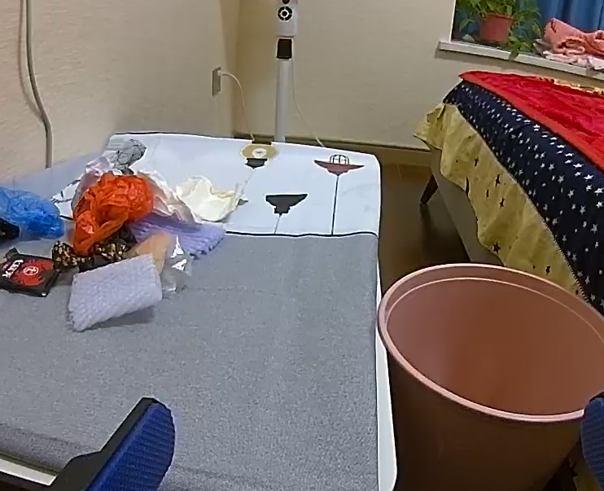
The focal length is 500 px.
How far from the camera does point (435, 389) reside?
365mm

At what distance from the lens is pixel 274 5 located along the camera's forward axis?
66.63 inches

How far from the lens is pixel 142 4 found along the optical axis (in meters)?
0.907

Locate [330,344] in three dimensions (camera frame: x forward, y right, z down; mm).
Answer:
(401, 22, 80)

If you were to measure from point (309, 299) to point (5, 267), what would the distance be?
1.106ft

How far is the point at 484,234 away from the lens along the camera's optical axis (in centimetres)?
82.0

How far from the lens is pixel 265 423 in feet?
1.063

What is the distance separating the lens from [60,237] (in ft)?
1.857

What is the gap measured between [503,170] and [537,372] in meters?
0.388

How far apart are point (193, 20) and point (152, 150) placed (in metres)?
0.594

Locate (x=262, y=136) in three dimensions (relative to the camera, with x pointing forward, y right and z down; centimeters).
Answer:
(190.9, -15.8, -42.1)

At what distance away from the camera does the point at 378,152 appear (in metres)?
1.897

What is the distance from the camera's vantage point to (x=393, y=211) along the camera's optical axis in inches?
61.28

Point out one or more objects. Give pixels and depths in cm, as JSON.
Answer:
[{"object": "pink bin", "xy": [500, 374], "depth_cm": 56.6}]

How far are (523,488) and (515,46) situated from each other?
1760mm

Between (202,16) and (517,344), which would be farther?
(202,16)

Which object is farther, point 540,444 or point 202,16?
point 202,16

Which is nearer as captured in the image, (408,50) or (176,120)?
(176,120)
